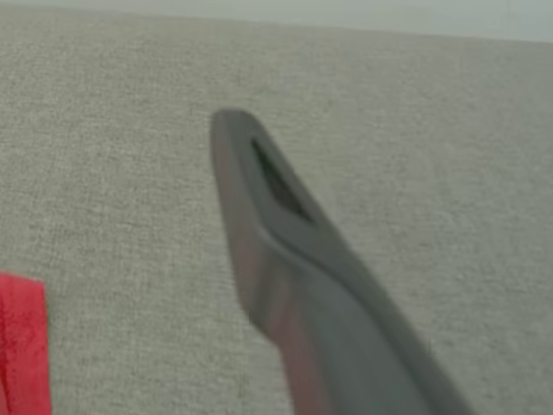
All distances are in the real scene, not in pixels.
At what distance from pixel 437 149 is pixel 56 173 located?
0.192 m

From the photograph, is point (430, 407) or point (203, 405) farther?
point (203, 405)

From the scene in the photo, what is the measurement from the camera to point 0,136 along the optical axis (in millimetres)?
323

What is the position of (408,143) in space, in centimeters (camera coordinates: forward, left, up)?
(38.0, -6.4, 3.4)

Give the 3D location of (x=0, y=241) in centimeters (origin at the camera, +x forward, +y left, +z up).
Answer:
(27.5, 11.2, -1.7)

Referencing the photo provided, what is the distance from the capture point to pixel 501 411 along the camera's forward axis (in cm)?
27.6

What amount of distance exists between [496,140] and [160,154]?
0.579 feet

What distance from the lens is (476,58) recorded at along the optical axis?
47.5 cm

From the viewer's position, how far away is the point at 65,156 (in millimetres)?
322

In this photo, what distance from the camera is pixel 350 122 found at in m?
0.386

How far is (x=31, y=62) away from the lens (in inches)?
15.14

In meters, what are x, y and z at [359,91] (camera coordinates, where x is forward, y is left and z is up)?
(0.415, -0.046, 0.066)

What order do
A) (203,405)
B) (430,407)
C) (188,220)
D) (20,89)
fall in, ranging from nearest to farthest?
(430,407) → (203,405) → (188,220) → (20,89)

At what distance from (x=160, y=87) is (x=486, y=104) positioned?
181 millimetres

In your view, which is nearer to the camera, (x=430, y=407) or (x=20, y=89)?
(x=430, y=407)

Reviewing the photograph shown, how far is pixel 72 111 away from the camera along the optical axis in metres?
0.350

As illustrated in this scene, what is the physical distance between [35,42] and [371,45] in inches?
8.57

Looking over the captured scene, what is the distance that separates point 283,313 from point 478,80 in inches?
15.47

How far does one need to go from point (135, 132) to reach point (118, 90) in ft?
0.136

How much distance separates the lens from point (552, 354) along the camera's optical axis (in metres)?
0.299

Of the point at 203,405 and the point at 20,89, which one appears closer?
the point at 203,405

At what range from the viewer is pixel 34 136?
327mm

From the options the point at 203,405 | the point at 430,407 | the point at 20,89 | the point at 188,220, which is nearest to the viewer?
the point at 430,407
